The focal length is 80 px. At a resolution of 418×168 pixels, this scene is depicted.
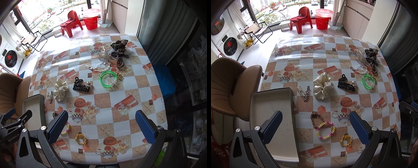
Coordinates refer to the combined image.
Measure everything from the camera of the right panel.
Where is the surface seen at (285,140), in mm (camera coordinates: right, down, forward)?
(-117, 203, 249)

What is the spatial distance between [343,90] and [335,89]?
0.036 metres

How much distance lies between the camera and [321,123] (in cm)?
28.0

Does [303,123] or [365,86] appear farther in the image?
[365,86]

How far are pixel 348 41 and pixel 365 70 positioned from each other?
227 millimetres

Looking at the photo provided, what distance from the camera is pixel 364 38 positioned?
64.5 centimetres

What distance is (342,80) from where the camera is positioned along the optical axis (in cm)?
33.6

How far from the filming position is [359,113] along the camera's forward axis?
11.29 inches

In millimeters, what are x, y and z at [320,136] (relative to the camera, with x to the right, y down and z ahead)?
(18, 175, 251)

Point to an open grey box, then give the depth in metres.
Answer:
(273,107), 0.296 metres

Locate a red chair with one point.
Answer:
(301, 18)

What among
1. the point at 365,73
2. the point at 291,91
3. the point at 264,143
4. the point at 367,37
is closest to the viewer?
the point at 264,143

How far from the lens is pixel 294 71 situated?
0.362 metres

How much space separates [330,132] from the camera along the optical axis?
0.265 metres

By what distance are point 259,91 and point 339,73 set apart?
37.1 centimetres

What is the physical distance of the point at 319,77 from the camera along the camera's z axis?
0.319m

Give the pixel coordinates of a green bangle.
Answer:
[369, 81]

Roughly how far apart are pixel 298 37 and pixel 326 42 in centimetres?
18.6

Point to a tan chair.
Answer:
[230,84]

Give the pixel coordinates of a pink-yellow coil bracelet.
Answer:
[326, 130]

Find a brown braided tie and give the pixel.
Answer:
(316, 119)

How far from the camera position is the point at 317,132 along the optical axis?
25.5cm

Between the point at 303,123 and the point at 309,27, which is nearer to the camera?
the point at 303,123
